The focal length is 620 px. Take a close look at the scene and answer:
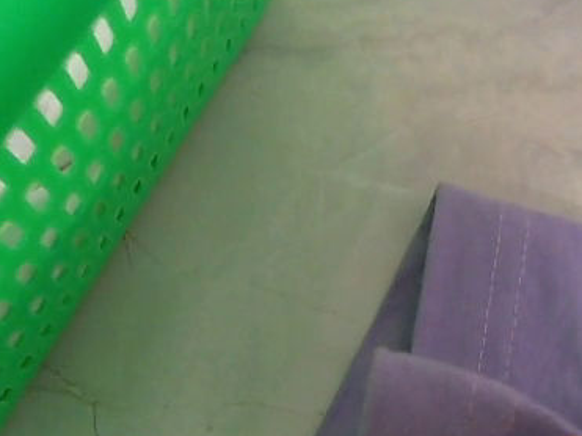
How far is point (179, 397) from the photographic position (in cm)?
14.5

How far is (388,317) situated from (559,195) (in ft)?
0.180

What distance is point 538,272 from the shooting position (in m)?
0.145

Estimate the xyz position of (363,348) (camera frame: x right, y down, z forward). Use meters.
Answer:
(0.017, 0.031, 0.144)

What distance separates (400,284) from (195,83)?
70 millimetres

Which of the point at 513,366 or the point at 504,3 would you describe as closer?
the point at 513,366

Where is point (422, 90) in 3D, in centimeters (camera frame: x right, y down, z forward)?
(3.7, -3.6, 17.0)

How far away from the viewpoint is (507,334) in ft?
0.460

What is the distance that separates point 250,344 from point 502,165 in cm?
7.9

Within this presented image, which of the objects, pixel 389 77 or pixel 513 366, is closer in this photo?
pixel 513 366

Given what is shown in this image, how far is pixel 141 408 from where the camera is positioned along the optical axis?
14.6cm

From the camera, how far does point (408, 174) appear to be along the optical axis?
0.160 metres

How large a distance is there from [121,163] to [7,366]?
1.89 inches

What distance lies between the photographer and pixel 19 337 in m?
0.131

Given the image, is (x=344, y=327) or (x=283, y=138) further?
(x=283, y=138)

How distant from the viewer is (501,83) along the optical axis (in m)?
0.168

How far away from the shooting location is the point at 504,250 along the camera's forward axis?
149 mm

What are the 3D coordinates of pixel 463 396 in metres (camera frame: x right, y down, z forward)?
(0.031, 0.032, 0.108)

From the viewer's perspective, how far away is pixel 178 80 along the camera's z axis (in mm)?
144

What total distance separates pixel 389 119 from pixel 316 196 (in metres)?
0.030

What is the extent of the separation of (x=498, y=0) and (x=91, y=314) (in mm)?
143
